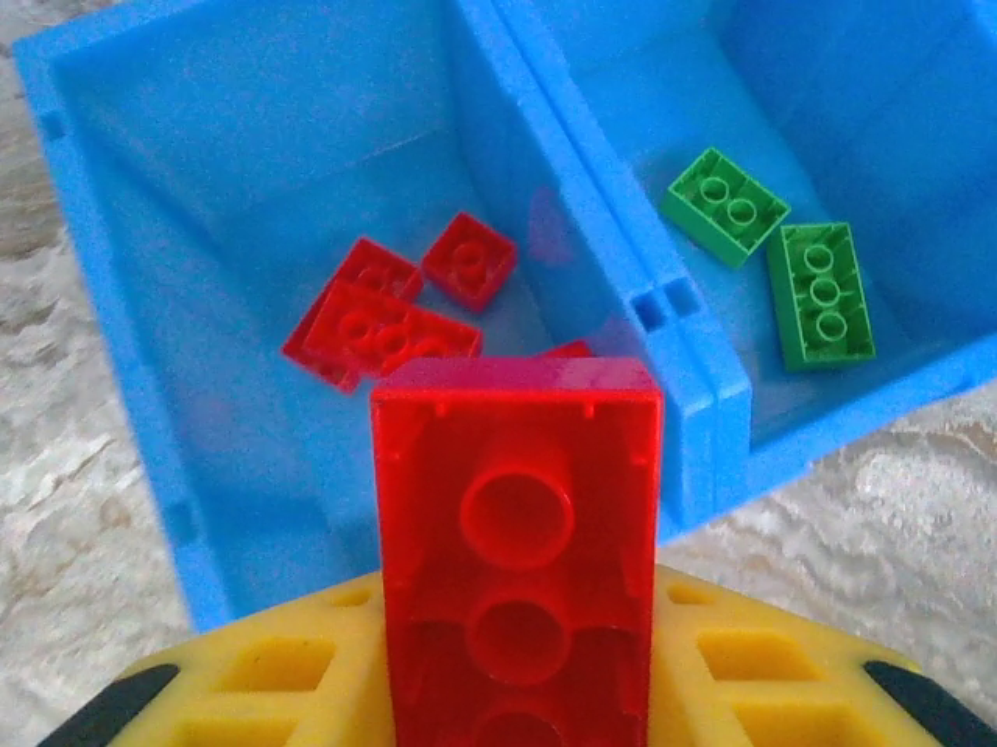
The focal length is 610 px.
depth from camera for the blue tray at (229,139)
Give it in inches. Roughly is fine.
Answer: 10 in
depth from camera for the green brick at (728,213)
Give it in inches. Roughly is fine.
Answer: 11 in
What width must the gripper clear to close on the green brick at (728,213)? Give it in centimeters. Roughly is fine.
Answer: 5 cm
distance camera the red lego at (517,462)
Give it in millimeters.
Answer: 66 mm
